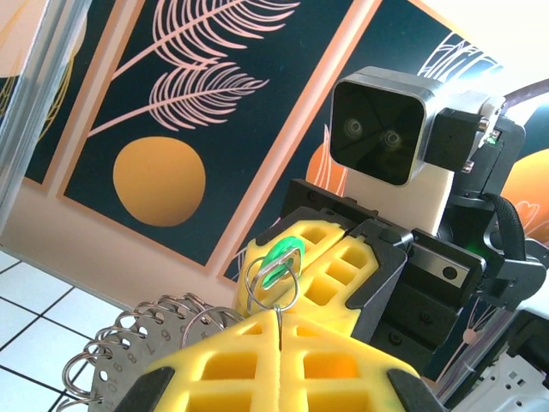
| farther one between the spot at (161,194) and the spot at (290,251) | The spot at (161,194) |
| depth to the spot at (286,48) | 23.3 inches |
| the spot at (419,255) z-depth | 6.2 inches |
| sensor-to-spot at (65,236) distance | 26.5 inches |
